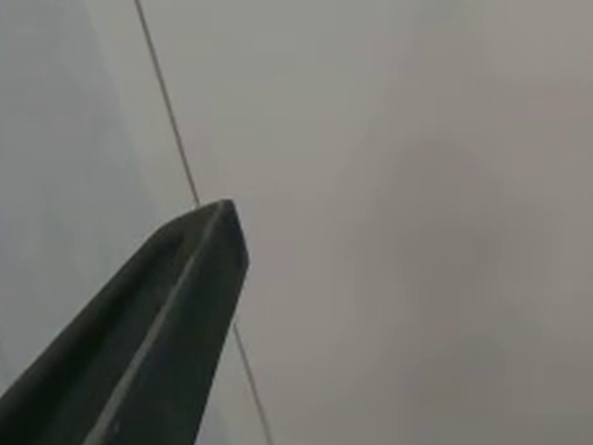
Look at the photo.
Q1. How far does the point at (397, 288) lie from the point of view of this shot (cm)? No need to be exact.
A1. 62 cm

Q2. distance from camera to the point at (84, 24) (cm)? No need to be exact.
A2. 54 cm

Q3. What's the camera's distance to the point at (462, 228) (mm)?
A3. 579 mm

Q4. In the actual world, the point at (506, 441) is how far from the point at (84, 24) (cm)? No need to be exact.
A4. 45 cm

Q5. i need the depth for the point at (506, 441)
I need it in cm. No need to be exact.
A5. 69 cm

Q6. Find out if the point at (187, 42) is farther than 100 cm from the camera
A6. No

